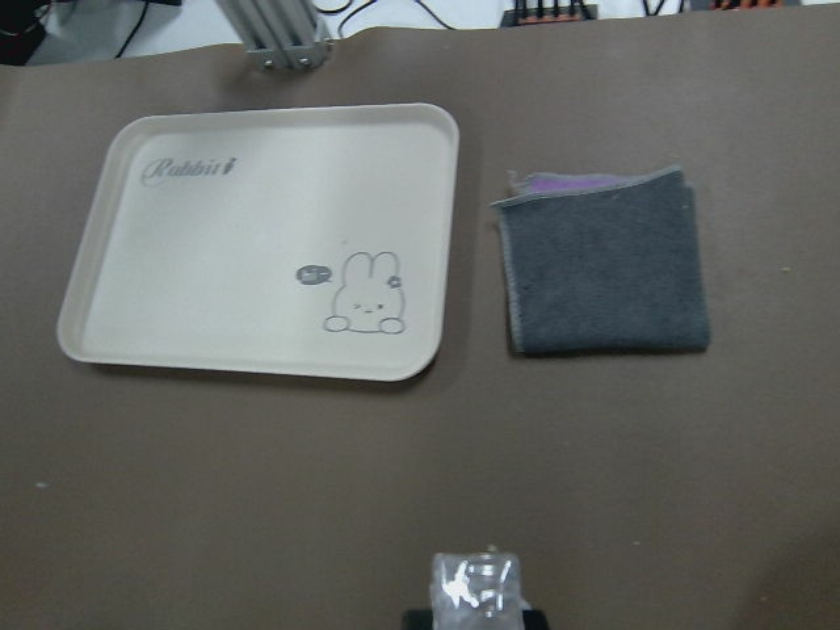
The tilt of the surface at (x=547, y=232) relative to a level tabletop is 4 deg.
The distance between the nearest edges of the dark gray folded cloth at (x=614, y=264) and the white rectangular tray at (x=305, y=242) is 3.3 cm.
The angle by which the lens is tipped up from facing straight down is 24 deg.
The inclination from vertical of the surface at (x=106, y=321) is 90 deg.
